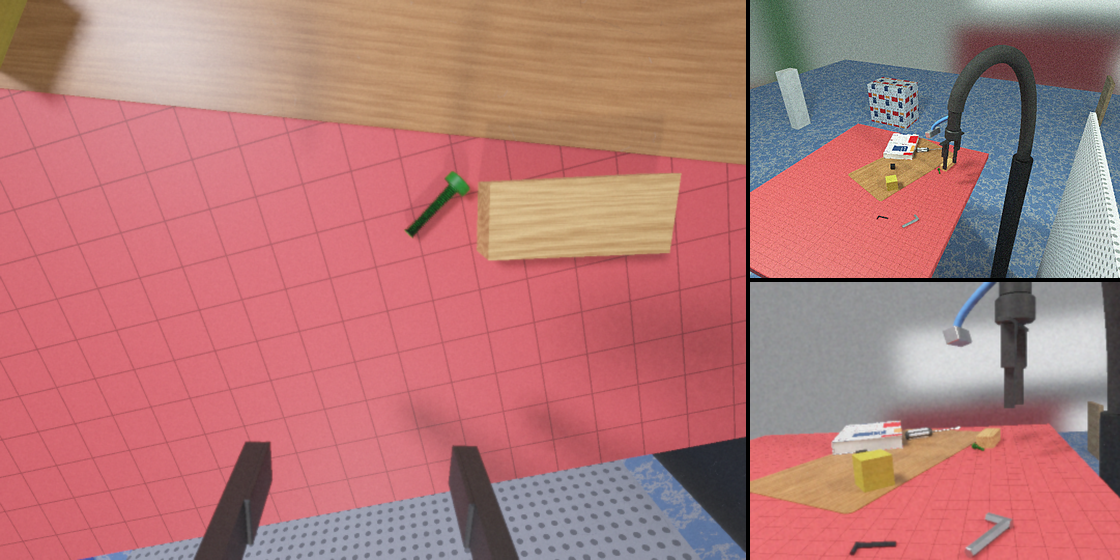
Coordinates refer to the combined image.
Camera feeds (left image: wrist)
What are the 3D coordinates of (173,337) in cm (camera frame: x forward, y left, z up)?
(19.9, 10.1, -2.9)

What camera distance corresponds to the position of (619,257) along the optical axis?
0.595 ft

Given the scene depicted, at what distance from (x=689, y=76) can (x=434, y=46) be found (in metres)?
0.10

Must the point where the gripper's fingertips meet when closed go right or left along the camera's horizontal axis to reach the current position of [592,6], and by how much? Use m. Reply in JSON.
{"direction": "right", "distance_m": 0.090}

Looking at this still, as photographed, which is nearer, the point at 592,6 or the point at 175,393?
the point at 592,6

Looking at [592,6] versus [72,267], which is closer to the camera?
[592,6]

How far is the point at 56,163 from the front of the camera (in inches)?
7.03

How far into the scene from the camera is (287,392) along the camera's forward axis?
0.20 meters

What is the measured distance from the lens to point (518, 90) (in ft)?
0.54

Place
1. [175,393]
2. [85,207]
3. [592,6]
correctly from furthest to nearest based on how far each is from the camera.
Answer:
[175,393]
[85,207]
[592,6]

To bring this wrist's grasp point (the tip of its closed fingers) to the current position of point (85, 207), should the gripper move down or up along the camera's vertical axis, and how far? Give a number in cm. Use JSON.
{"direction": "up", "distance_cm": 8.9}

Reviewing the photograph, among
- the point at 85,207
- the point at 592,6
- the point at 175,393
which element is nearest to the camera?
the point at 592,6

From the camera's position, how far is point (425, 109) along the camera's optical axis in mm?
166

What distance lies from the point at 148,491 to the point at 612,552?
56.8cm

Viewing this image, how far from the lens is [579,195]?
0.15 meters

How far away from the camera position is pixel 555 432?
0.21 m

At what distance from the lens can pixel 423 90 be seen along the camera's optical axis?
16.5cm

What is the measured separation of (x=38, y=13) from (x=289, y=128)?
110mm

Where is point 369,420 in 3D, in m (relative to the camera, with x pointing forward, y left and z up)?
(0.208, 0.002, -0.074)

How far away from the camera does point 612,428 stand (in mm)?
205

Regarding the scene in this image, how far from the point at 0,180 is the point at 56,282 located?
5.1cm

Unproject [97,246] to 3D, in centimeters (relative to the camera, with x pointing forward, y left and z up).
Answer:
(18.8, 13.2, 1.6)

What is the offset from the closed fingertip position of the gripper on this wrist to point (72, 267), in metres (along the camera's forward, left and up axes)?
(0.073, 0.142, 0.061)

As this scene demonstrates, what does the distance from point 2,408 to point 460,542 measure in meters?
0.58

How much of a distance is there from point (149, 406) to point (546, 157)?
0.23 meters

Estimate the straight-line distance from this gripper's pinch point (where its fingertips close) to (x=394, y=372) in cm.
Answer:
8.3
